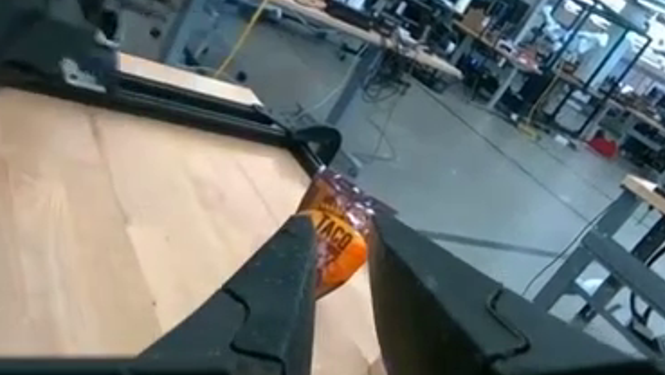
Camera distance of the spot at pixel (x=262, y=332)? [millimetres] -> 64
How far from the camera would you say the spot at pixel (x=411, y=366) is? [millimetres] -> 83
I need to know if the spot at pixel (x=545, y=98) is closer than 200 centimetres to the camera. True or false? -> False.
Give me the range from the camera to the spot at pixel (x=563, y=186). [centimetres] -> 478.3
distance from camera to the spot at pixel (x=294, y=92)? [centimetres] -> 380.6
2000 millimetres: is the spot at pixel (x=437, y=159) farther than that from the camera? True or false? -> True.
